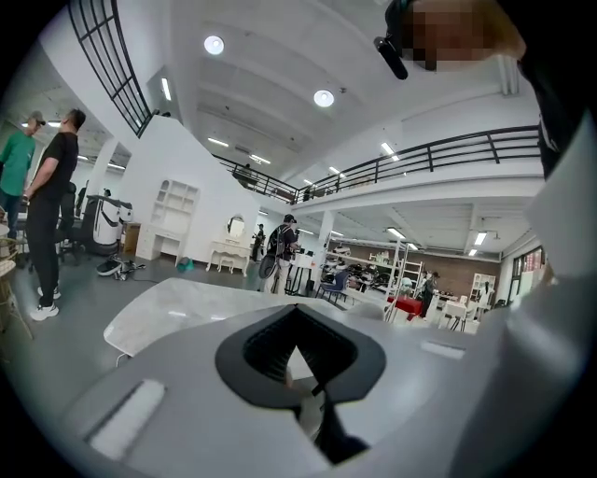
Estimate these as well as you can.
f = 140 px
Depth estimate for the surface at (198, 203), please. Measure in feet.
Around 10.4 feet
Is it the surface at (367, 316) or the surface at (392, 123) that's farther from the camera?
The surface at (392, 123)
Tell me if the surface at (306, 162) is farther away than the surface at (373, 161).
Yes
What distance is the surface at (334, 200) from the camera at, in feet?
Around 13.2 feet
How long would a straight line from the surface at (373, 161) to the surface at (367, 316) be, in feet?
Around 13.2 feet
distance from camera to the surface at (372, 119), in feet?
Around 12.8 feet
